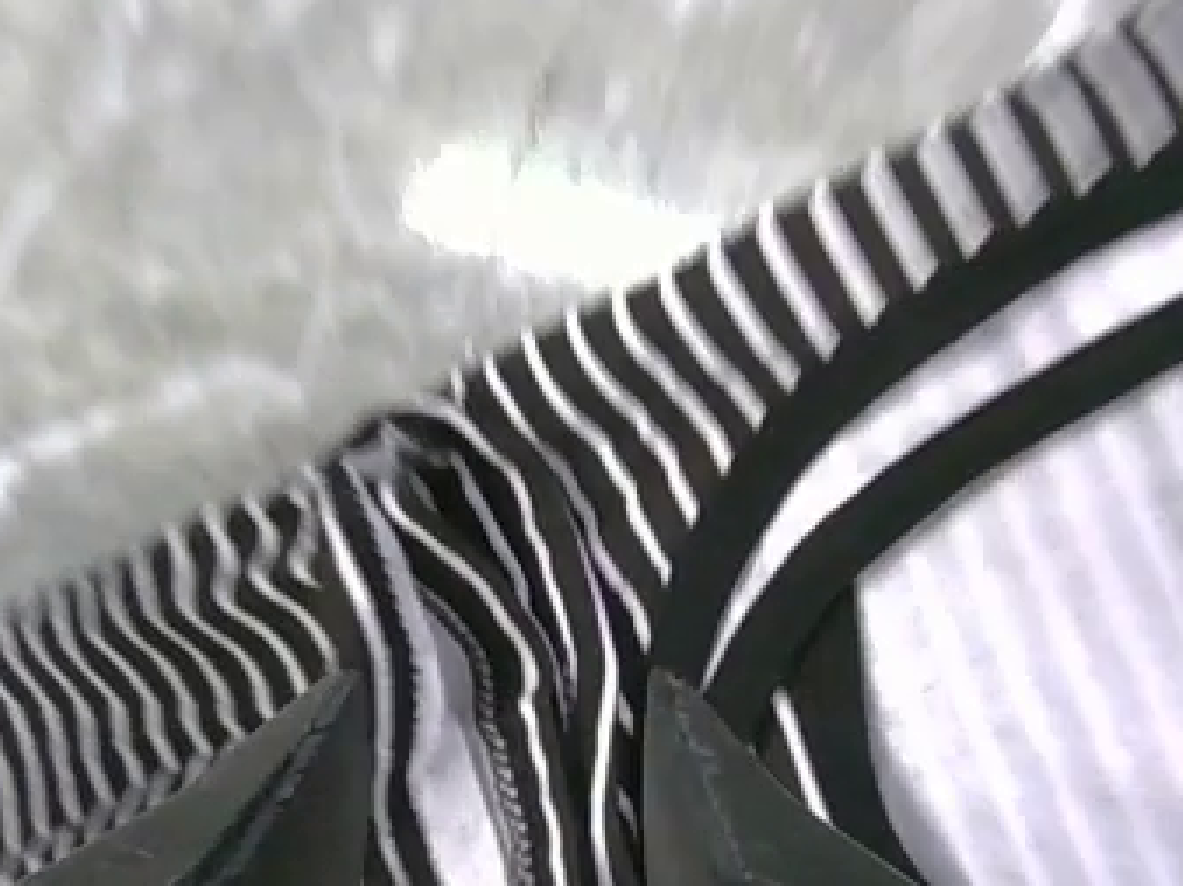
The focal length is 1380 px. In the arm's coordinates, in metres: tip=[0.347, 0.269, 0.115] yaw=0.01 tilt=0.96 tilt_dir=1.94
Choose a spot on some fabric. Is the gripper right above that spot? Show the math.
Fabric: at (558, 481)
Spot straight below the gripper: (794, 647)
Gap right in the picture ≈ -0.046 m
Gap up in the picture ≈ 0.030 m
Picture right, in the arm's axes = (cos(yaw), sin(yaw)) = (cos(0.01), sin(0.01)) = (1.000, 0.010)
Picture up, in the arm's axes = (-sin(yaw), cos(yaw)) = (-0.010, 1.000)
Move = gap right × picture right + gap up × picture up = -0.046 × (1.000, 0.010) + 0.030 × (-0.010, 1.000) = (-0.046, 0.030) m
Target = tip + move = (0.347, 0.269) + (-0.046, 0.030) = (0.301, 0.299) m
Length of the move = √((-0.046)² + 0.030²) = 0.055 m
Lined up (within 0.02 m)? 0.055 ≥ 0.02, so no
